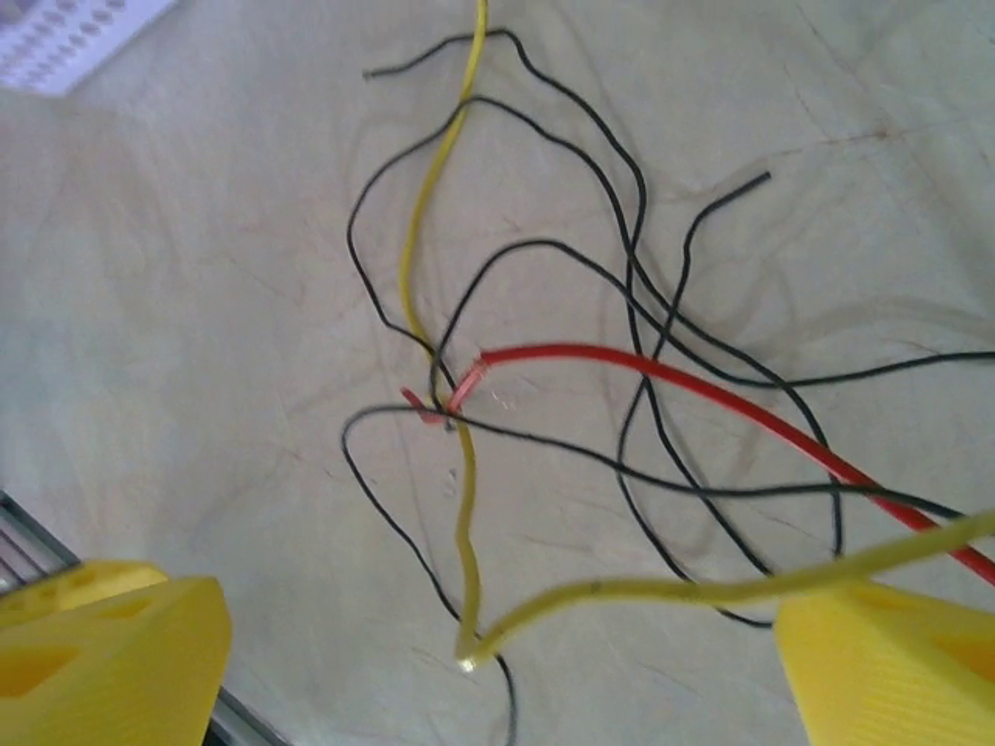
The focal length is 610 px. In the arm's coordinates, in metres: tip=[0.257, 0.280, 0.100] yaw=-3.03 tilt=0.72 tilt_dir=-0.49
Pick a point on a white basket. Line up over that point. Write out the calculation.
White basket: at (53, 39)
Spot straight below the gripper: (691, 484)
Offset right in the image ≈ -0.306 m
Offset up in the image ≈ 0.189 m
Image right, in the arm's axes = (cos(yaw), sin(yaw)) = (cos(-3.03), sin(-3.03)) = (-0.994, -0.111)
Image up, in the arm's axes = (-sin(yaw), cos(yaw)) = (0.111, -0.994)
Move = offset right × image right + offset up × image up = -0.306 × (-0.994, -0.111) + 0.189 × (0.111, -0.994) = (0.325, -0.154) m
Target = tip + move = (0.257, 0.280) + (0.325, -0.154) = (0.582, 0.126) m
Distance to move = √(0.325² + (-0.154)²) = 0.360 m
Lined up already (within 0.02 m)? 0.360 ≥ 0.02, so no
